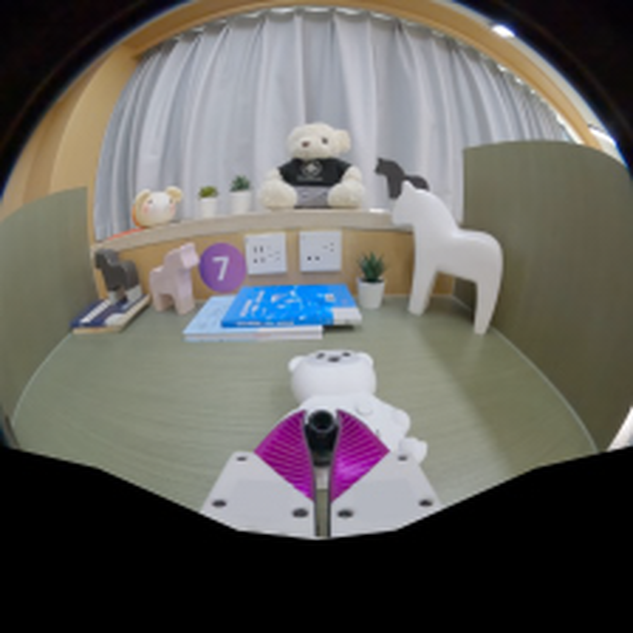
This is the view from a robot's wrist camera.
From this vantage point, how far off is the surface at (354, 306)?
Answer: Somewhere near 0.441 meters.
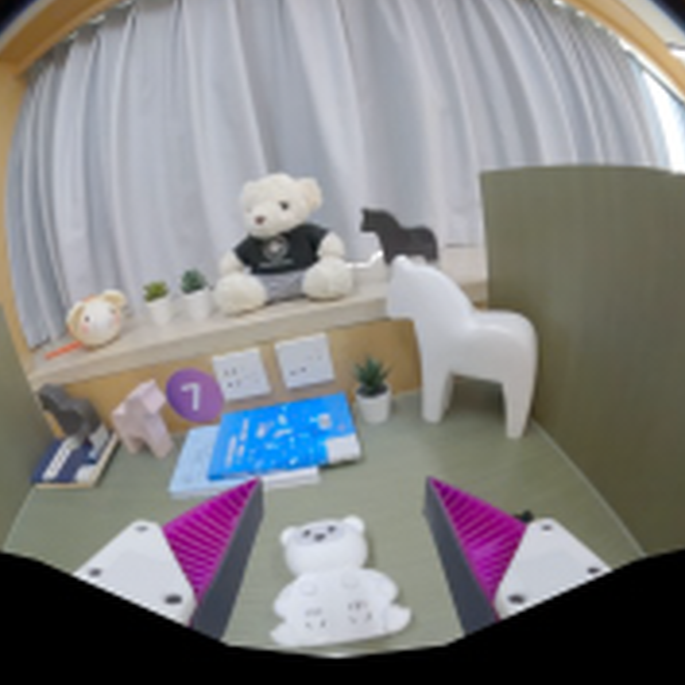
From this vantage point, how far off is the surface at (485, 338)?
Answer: Somewhere near 0.427 meters.
